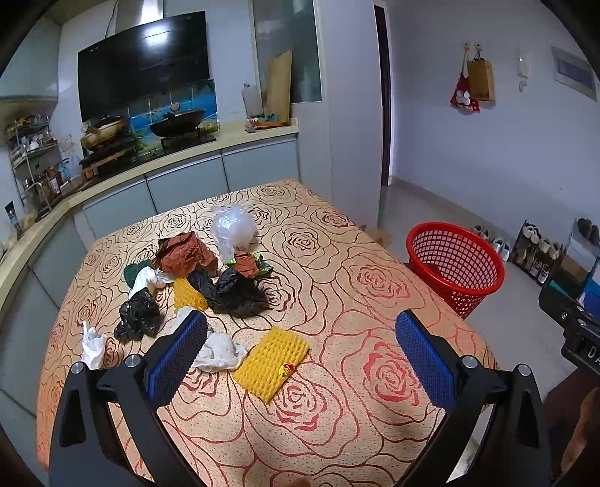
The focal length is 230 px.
Which is further off, the surface at (x=112, y=234) or the surface at (x=492, y=289)?
Options: the surface at (x=112, y=234) | the surface at (x=492, y=289)
the surface at (x=112, y=234)
Depth estimate for the surface at (x=302, y=404), please.
Options: 182 millimeters | 86 millimeters
182 millimeters
Please tell me the depth of the surface at (x=113, y=153) as seen from the camera.
Options: 1626 millimeters | 7489 millimeters | 3490 millimeters | 758 millimeters
758 millimeters
How far does the camera sit from the surface at (x=190, y=65)?
Options: 2969 millimeters | 932 millimeters | 2018 millimeters | 1371 millimeters
932 millimeters
Can you tell how far the surface at (x=194, y=424) is from the camera?
Options: 160 millimeters | 245 millimeters | 374 millimeters
160 millimeters
